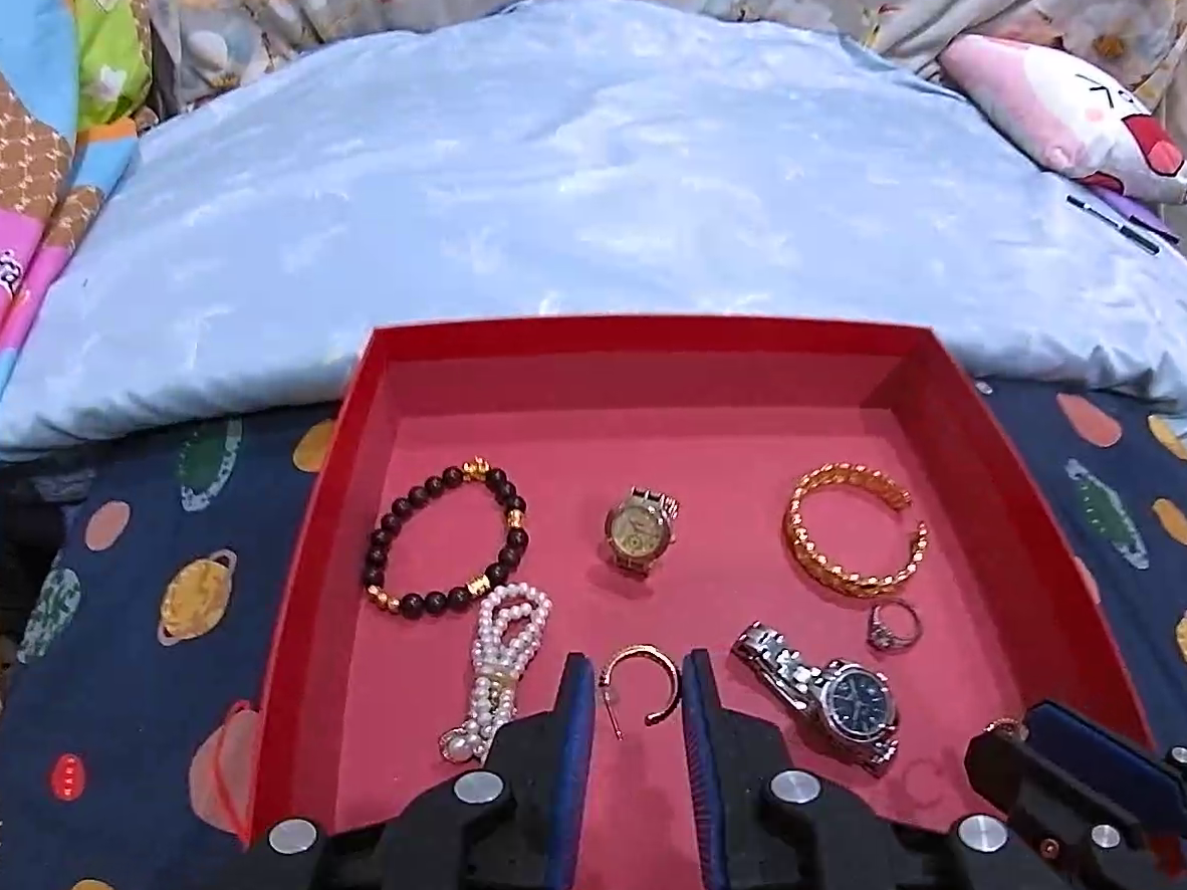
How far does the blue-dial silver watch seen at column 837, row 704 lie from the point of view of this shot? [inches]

I'd estimate 6.5 inches.

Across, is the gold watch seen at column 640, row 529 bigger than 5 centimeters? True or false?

False.

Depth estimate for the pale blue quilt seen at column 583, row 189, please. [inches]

13.3 inches or so.

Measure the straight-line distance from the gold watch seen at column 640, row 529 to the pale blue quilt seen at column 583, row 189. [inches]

It's about 9.6 inches.

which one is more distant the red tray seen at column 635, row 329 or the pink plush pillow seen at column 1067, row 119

Looks like the pink plush pillow.

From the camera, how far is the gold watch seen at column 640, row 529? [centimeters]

The camera is 20.1 centimeters from the gold watch seen at column 640, row 529.

